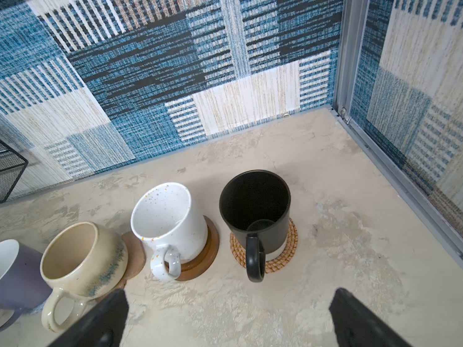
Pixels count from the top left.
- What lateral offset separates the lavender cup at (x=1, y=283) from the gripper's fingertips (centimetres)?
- Left: 32.5 centimetres
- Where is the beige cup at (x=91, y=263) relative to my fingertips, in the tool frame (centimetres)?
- Left: 18.4 centimetres, down: 13.0 centimetres and forward: 14.8 centimetres
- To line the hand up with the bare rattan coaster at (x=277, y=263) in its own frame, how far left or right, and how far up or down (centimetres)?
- Right: 7.3 centimetres and down: 14.7 centimetres
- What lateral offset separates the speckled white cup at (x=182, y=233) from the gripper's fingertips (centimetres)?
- Left: 6.0 centimetres
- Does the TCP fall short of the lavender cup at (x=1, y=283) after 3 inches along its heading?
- Yes
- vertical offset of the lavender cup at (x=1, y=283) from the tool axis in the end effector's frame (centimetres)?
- Down: 16.8 centimetres
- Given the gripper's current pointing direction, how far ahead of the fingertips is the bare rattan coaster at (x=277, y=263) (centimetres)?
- 16.2 centimetres
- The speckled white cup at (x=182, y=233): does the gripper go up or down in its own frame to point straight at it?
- Down
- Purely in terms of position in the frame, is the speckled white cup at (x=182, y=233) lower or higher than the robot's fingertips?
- Higher
